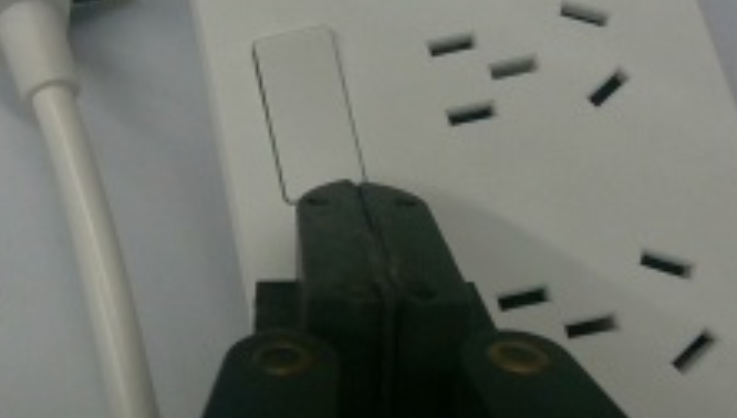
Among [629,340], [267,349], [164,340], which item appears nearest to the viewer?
[267,349]

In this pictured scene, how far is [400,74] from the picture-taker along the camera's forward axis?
4.74 inches

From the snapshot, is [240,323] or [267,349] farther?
[240,323]

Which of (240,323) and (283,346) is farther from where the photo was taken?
(240,323)

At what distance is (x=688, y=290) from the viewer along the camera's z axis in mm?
114

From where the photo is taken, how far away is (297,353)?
0.237ft

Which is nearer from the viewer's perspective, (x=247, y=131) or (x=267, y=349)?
(x=267, y=349)

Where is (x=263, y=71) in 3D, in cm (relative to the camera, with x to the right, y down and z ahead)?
(-1.8, -2.3, 12.0)

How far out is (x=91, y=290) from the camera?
11.1cm

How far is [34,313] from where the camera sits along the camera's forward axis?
135 millimetres

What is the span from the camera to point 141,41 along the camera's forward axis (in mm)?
148

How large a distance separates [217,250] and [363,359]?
2.76 inches

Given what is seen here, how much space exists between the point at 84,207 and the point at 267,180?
0.030 metres

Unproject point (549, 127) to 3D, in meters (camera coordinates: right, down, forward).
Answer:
(0.029, -0.013, 0.119)

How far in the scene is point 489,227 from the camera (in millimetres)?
115

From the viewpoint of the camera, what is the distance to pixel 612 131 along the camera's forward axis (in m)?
0.119

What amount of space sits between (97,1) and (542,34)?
8.7 cm

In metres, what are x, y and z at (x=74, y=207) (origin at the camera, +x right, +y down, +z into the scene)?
(-0.048, 0.000, 0.114)

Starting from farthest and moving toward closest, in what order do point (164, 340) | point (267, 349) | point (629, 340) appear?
point (164, 340)
point (629, 340)
point (267, 349)

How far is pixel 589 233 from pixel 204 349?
72 mm

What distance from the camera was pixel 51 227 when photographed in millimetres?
139

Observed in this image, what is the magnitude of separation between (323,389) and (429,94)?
0.066 metres
